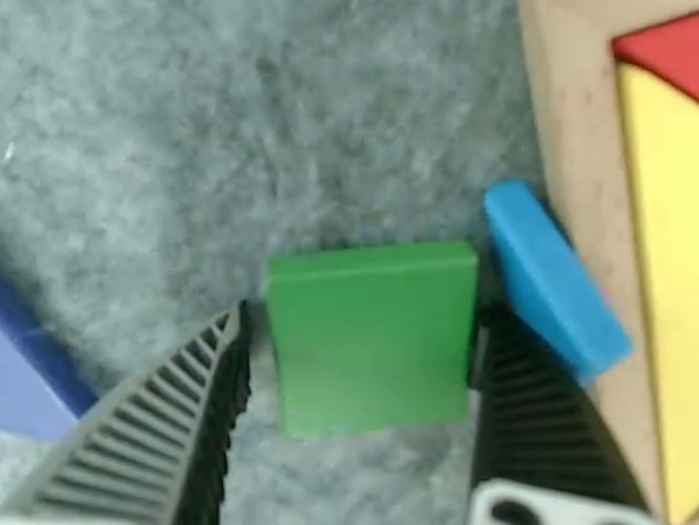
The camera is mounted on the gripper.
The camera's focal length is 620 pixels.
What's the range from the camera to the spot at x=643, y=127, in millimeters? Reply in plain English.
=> Relative to the camera, the spot at x=643, y=127 sits at a depth of 88 millimeters.
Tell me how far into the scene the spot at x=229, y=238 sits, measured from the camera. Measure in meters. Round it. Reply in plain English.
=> The depth of the spot at x=229, y=238 is 0.10 meters.
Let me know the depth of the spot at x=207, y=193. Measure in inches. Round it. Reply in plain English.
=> The z-distance from the camera to the spot at x=207, y=193 is 4 inches.
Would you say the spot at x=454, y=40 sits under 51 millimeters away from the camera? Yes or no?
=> No
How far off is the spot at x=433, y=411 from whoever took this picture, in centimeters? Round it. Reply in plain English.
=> The z-distance from the camera to the spot at x=433, y=411 is 11 centimeters.
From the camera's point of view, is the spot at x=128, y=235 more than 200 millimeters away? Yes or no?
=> No
